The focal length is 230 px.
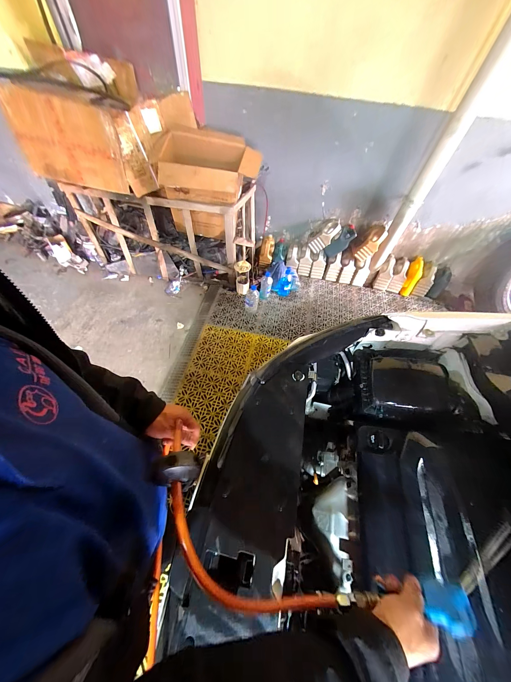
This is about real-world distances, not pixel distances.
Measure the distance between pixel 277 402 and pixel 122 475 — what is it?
0.427 metres

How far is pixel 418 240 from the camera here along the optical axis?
2123mm

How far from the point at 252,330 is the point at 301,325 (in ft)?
1.355

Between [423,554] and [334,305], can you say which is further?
[334,305]

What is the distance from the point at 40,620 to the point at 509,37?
8.020 ft

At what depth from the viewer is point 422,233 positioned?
81.55 inches

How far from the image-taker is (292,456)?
56.6 cm

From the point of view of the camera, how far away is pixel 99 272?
2.026 meters

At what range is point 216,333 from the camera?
68.14 inches

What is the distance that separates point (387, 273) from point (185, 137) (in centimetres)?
192.3

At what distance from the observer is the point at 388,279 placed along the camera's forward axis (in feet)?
7.099

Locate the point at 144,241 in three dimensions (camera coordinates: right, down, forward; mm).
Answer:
(-832, -745, 1716)

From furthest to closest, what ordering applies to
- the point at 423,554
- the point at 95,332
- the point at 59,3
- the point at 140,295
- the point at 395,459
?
1. the point at 140,295
2. the point at 95,332
3. the point at 59,3
4. the point at 395,459
5. the point at 423,554

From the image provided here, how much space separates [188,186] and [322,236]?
3.802 feet

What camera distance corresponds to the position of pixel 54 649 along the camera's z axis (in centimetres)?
16.1

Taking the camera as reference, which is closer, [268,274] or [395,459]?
[395,459]

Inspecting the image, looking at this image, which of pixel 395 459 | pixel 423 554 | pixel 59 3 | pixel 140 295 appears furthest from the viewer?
pixel 140 295

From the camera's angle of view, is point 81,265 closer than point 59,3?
No

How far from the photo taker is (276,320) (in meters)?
1.846

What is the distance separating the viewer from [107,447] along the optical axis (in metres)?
0.299

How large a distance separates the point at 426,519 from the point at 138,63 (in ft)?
6.737

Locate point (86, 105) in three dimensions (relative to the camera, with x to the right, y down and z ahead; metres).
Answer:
(-0.780, -1.087, 1.061)

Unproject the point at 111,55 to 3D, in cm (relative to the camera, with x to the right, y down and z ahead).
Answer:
(-67.0, -132.4, 106.6)
